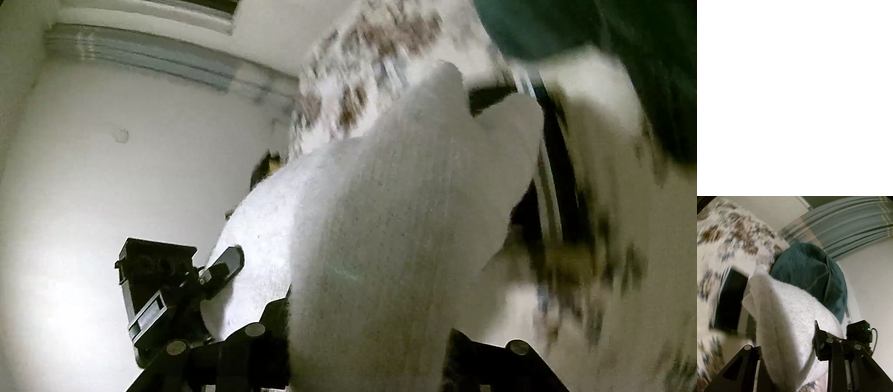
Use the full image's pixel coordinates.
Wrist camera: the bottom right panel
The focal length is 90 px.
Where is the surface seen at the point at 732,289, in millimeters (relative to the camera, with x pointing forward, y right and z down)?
(268, -217, -19)

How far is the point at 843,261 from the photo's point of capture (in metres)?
1.225

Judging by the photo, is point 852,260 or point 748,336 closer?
point 748,336

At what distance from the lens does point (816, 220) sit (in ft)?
2.583

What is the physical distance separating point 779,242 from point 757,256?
1.386ft

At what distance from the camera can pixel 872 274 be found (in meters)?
0.843

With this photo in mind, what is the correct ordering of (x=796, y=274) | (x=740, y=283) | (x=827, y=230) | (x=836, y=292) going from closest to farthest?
(x=740, y=283) < (x=796, y=274) < (x=836, y=292) < (x=827, y=230)

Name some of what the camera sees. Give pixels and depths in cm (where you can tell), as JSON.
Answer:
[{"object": "floral-patterned cover", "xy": [718, 245]}, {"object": "small green light", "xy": [869, 329]}, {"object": "white knitted garment", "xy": [791, 316]}, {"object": "teal garment", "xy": [809, 276], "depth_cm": 63.1}]

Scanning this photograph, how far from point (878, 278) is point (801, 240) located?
108.3 cm

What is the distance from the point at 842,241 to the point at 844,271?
420mm

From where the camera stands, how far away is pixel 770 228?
0.801 m

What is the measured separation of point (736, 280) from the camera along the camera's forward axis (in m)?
0.284

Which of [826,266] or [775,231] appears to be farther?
[775,231]

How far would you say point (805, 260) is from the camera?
0.670m

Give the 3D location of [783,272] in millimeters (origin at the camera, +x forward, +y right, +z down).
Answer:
(513, -66, -123)

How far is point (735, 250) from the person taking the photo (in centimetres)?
40.5

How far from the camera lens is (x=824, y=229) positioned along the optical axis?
2.894 ft

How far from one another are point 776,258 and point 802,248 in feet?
0.731
